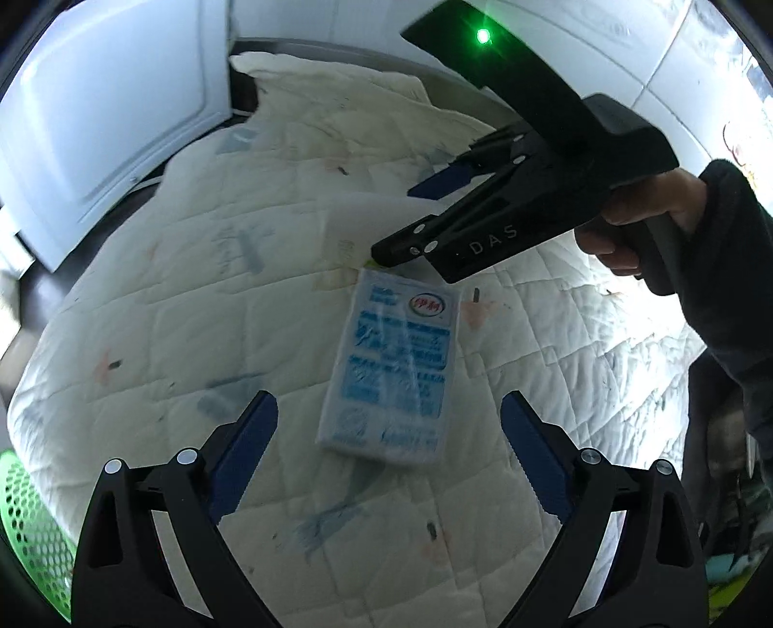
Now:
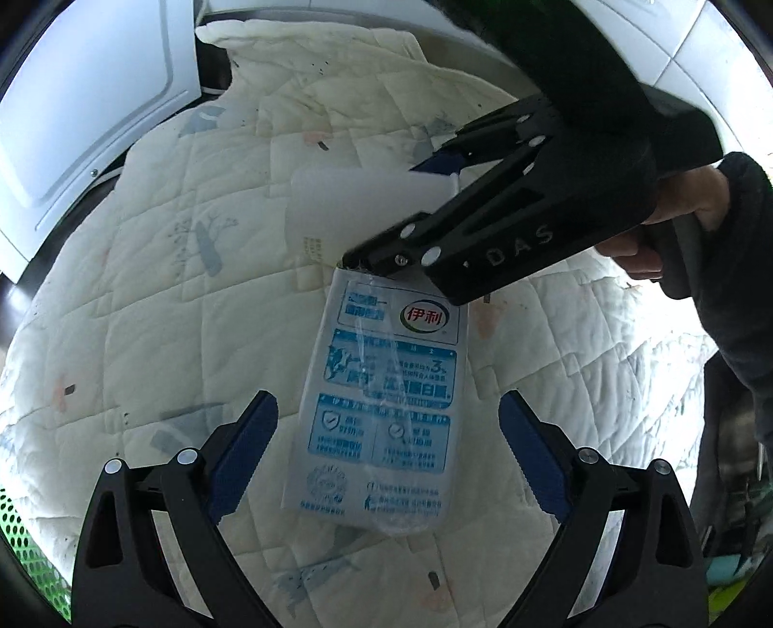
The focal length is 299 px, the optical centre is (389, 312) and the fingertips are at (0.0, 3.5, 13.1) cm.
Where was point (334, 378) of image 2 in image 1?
[361, 345]
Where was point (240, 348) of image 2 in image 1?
[279, 330]
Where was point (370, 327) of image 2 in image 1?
[387, 310]
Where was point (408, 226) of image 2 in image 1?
[420, 225]
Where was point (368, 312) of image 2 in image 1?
[386, 300]
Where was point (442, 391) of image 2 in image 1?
[439, 358]
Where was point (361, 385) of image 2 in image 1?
[380, 350]
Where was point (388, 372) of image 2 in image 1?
[399, 343]
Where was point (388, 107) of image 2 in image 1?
[397, 139]
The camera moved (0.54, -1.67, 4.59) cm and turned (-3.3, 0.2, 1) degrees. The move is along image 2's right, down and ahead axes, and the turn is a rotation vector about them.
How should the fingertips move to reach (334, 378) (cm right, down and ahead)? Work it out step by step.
In image 1: (361, 345)
Lens distortion: small
With the camera's turn undone = (361, 345) rotated by (3.3, -0.2, -1) degrees = (361, 328)
Parallax in y = 328 − 378 = -50 px
Pixels from centre = 328 − 312 = 16 px
Depth = (focal length × move down − pixels from centre × move ahead) ÷ parallax = (299 × (-1.67) − 16 × 4.59) ÷ (-50) = (-499.33 − 73.44) ÷ (-50) = -572.77 ÷ (-50) = 11.5 cm
Right of the camera = (x − centre x) × depth ÷ focal length = (334 − 389) × 11.5 ÷ 299 = -2.1 cm
Down from the camera = (y − centre y) × depth ÷ focal length = (378 − 312) × 11.5 ÷ 299 = 2.5 cm
Offset = (right, down, depth) − fingertips = (-2.1, 2.5, 11.5) − (0.0, 3.5, 13.1) = (-2.1, -1.0, -1.6) cm
Would the fingertips close on that exact spot? maybe
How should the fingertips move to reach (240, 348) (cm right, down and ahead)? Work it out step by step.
In image 1: (279, 330)
Lens distortion: too large to triangulate
Depth ≈ 14.5 cm
Right of the camera ≈ -8.0 cm
Down from the camera ≈ 1.9 cm
Offset = (right, down, depth) − fingertips = (-8.0, 1.9, 14.5) − (0.0, 3.5, 13.1) = (-8.0, -1.6, 1.4) cm
Would the fingertips close on that exact spot? no
